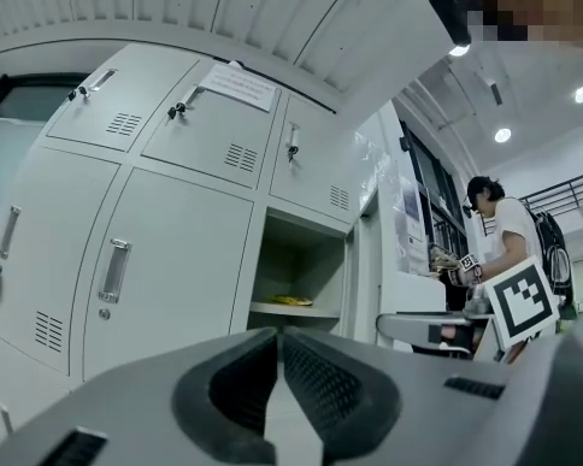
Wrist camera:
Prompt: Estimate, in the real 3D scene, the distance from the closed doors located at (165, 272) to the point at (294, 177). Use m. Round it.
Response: ~0.36 m

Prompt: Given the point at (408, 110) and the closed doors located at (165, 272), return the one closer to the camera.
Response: the closed doors located at (165, 272)

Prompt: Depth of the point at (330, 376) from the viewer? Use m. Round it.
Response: ~0.07 m

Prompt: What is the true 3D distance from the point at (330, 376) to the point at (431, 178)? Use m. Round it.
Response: ~4.71 m

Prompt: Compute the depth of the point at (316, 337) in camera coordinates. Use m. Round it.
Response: ~0.09 m

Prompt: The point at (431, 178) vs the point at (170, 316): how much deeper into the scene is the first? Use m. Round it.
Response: ~3.15 m

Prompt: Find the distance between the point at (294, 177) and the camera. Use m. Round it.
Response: ~0.46 m

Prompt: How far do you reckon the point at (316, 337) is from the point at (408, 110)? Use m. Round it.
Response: ~4.69 m

